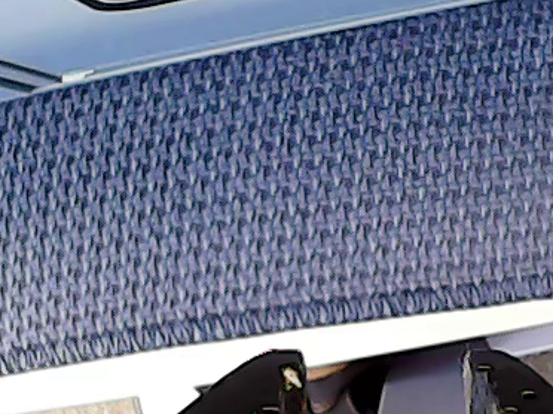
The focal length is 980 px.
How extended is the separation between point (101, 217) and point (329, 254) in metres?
0.07

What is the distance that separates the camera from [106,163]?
0.30m

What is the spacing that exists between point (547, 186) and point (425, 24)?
61 mm

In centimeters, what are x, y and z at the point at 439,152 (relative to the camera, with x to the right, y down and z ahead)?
(4.8, -1.6, 28.8)

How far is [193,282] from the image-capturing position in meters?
0.30

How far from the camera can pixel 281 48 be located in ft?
0.95

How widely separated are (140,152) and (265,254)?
49 millimetres

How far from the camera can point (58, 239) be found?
0.999 ft

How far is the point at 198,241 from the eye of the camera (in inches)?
11.81

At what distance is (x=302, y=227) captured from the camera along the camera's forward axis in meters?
0.30

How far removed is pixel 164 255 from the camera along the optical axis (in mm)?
302

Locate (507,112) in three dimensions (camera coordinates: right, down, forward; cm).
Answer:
(6.8, -2.8, 28.4)

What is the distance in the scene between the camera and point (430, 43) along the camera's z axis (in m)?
0.28

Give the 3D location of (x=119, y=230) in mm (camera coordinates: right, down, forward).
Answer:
(-48, 7, 302)

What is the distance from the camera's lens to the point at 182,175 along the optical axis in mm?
297

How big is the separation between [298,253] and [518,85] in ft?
0.27

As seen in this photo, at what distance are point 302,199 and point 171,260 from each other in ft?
0.15
